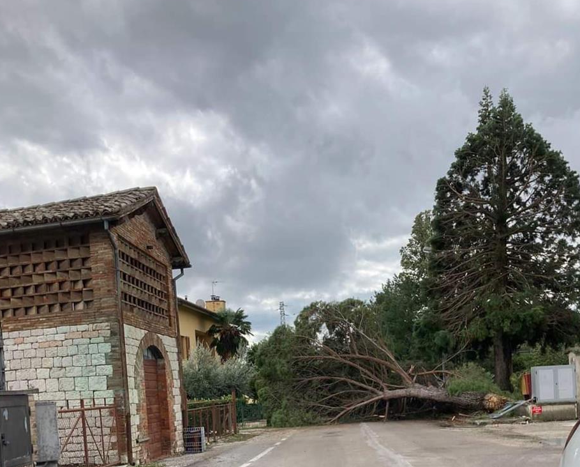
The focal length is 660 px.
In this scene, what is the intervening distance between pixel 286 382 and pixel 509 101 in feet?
64.5

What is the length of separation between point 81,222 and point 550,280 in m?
24.8

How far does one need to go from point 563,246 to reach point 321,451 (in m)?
21.3

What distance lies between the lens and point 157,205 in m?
19.9

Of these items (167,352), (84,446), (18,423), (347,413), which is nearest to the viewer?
(18,423)

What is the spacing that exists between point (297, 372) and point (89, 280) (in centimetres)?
1737

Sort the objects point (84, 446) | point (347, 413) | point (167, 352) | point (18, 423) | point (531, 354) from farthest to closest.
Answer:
point (531, 354), point (347, 413), point (167, 352), point (84, 446), point (18, 423)

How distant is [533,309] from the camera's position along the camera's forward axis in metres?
30.6

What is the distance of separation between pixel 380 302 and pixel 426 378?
1935cm

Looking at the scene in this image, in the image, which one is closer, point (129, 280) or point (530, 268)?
point (129, 280)

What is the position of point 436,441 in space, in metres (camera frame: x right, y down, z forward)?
(4.18, 5.91, 18.81)

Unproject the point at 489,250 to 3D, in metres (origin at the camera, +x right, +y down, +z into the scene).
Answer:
(10.23, 0.85, 33.95)

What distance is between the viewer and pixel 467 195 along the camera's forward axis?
3543 centimetres

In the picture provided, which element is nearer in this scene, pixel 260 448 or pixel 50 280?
pixel 50 280

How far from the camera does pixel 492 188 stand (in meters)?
34.7

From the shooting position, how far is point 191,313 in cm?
4659

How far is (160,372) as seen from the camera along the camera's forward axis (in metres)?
19.4

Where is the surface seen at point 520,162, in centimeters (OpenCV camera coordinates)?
(1219, -374, 3516)

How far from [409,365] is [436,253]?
241 inches

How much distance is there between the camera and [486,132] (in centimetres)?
3587

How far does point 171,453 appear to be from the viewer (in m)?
19.0

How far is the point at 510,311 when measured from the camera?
31127 mm

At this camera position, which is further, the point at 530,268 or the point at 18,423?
the point at 530,268
